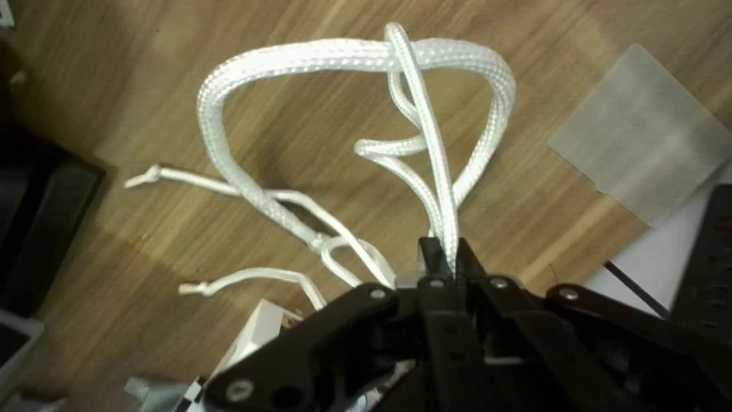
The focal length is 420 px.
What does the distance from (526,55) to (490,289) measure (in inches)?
9.41

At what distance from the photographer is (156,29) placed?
11.21 inches

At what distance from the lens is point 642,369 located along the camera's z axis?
0.103m

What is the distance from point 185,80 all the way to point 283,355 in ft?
0.868

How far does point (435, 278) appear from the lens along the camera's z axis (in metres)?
0.130

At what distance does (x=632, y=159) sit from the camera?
34.2 centimetres

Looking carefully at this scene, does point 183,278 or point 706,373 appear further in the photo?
point 183,278

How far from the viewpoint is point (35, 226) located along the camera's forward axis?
12.64 inches

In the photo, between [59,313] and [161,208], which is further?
[59,313]

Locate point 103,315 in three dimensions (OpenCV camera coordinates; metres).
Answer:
(-0.236, 0.096, 0.374)

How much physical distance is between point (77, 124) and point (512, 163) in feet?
1.087

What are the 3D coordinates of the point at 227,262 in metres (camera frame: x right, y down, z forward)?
(-0.121, 0.047, 0.361)

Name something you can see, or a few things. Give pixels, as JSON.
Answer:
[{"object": "ropes", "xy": [309, 57]}]

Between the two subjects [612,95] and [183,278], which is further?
[183,278]

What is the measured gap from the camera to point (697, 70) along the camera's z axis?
31.6cm

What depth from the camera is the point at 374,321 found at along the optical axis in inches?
4.49

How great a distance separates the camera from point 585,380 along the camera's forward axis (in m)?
0.079

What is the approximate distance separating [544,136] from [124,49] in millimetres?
314
